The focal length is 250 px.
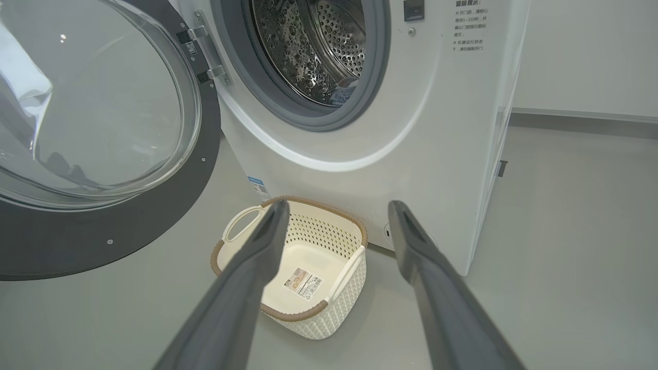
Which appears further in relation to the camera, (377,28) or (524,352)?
(524,352)

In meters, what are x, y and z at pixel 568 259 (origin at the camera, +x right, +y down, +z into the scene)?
(0.485, 0.115, 0.483)

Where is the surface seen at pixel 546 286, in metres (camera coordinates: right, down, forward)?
(0.412, 0.158, 0.456)

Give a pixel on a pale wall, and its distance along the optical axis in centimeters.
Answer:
(586,52), 62.4 centimeters

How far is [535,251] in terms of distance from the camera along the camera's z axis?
0.514 meters

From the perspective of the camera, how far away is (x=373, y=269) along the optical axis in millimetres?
567

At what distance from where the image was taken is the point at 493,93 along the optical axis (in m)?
0.269

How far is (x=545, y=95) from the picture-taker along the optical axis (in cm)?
73.8

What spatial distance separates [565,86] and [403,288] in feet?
2.507

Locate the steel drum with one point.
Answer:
(314, 47)

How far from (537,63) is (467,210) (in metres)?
0.656

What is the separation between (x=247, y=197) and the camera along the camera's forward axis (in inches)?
35.41

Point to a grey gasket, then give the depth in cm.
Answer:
[378,62], 33.0 cm

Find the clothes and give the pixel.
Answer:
(346, 93)

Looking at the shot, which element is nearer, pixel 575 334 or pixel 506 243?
pixel 575 334

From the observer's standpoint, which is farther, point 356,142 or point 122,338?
point 122,338

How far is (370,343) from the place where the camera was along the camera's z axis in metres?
0.450

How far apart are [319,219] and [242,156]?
26.9cm

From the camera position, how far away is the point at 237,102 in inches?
21.56

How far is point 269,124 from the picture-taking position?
53.5 centimetres

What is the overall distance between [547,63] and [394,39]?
27.38 inches
